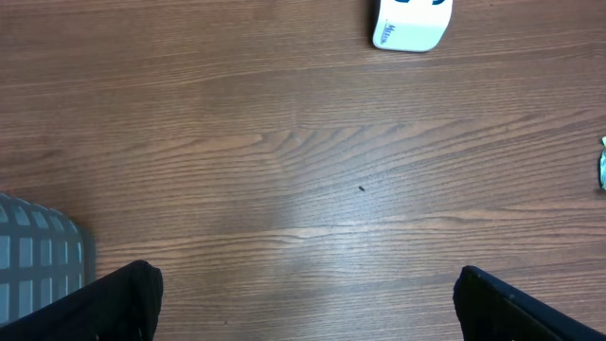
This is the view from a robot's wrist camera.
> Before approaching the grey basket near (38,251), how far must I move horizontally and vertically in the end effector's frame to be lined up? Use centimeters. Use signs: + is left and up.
(21.7, -9.5)
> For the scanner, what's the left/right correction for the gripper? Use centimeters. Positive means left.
-13.2
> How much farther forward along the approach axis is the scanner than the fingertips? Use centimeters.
35.5
